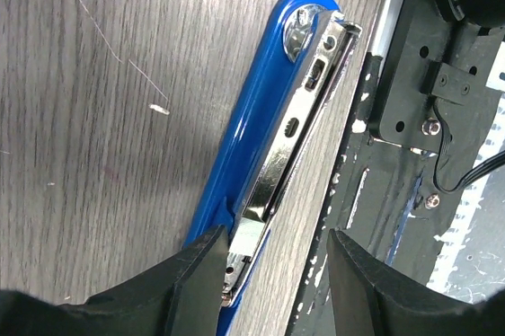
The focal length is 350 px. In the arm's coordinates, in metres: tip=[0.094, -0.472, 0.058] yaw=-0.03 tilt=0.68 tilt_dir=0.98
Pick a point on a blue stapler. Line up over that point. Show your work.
Blue stapler: pixel (308, 41)
Spot straight below the gripper: (270, 228)
Gap right in the image ≈ 0.022 m
Gap up in the image ≈ 0.078 m
Image right, in the arm's axes = (cos(yaw), sin(yaw)) = (cos(-0.03), sin(-0.03)) = (1.000, -0.030)
Image up, in the arm's axes = (-sin(yaw), cos(yaw)) = (0.030, 1.000)
Move = gap right × image right + gap up × image up = 0.022 × (1.000, -0.030) + 0.078 × (0.030, 1.000) = (0.024, 0.077) m
New position = tip + move = (0.094, -0.472) + (0.024, 0.077) = (0.118, -0.395) m
Length of the move = √(0.024² + 0.077²) = 0.081 m
Lined up before moving (within 0.02 m)? 0.081 ≥ 0.02, so no
